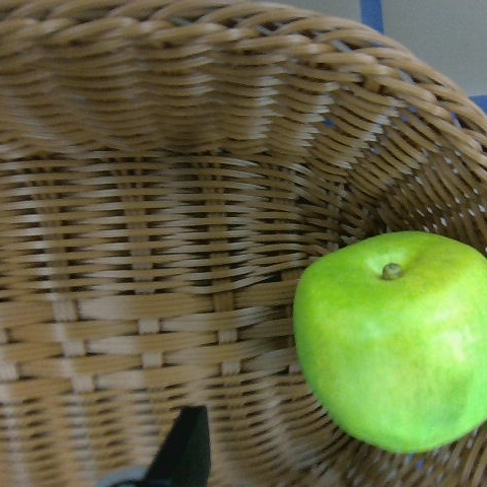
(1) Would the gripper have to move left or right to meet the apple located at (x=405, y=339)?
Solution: right
